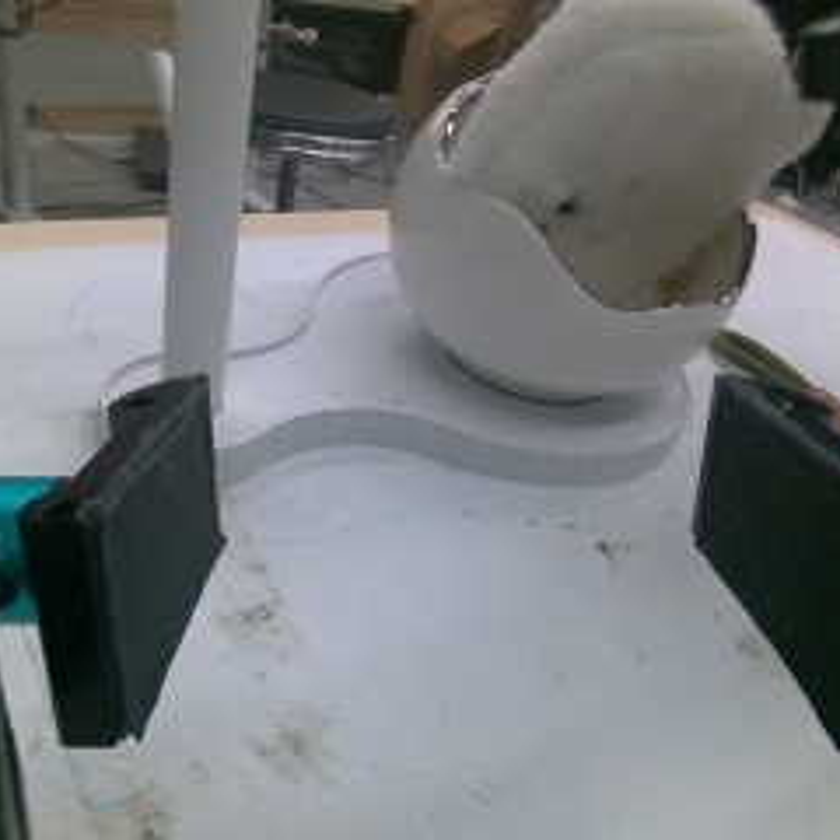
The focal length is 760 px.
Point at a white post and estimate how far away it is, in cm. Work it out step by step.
Position in the image: (215, 218)
Opposite edges: (169, 200), (239, 207)
Size in the image = √((239 − 169)² + (207 − 200)²) = 70 px
Actual size ≈ 1.9 cm
Depth = focal length × actual size ÷ size in the image = 760 × 1.9 ÷ 70 = 20.6 cm
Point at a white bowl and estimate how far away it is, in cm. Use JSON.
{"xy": [558, 348], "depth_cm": 26.0}
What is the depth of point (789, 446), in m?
0.09
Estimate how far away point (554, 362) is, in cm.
26.7
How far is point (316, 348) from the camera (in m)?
0.30
